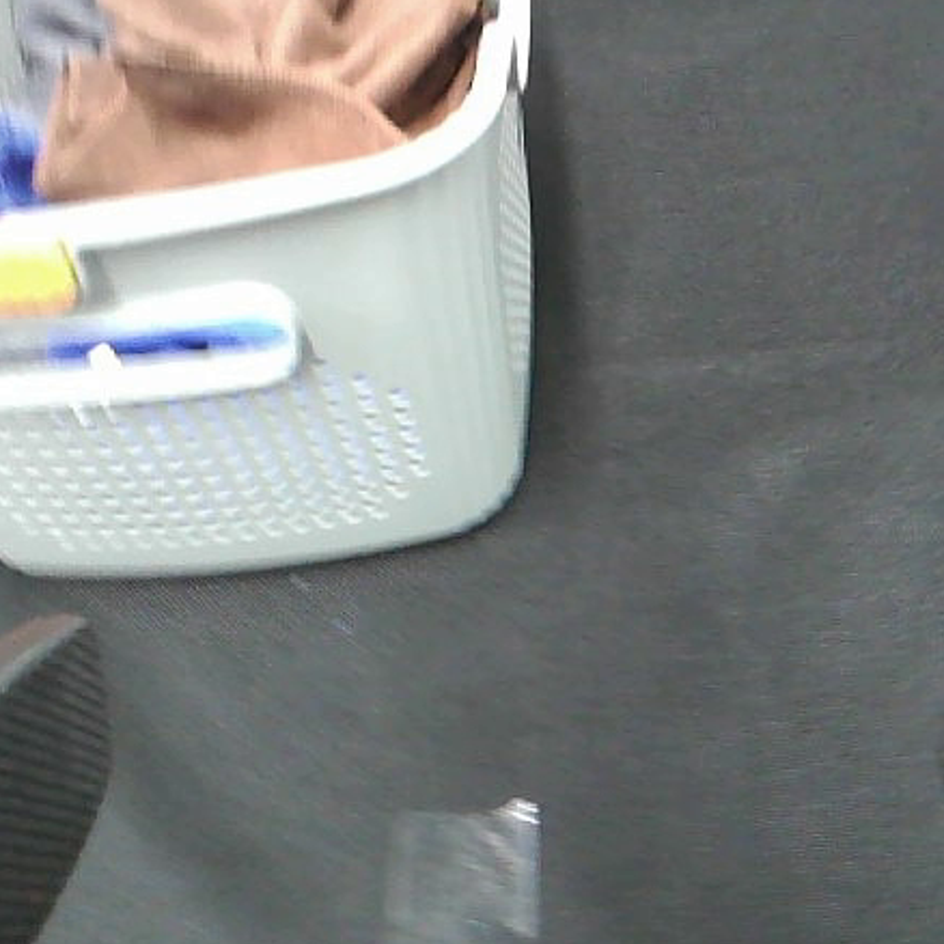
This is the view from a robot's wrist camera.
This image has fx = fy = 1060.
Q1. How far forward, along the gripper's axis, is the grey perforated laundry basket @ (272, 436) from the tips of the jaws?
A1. 0.231 metres

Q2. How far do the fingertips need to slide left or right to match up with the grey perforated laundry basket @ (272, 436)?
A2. 0.082 metres left

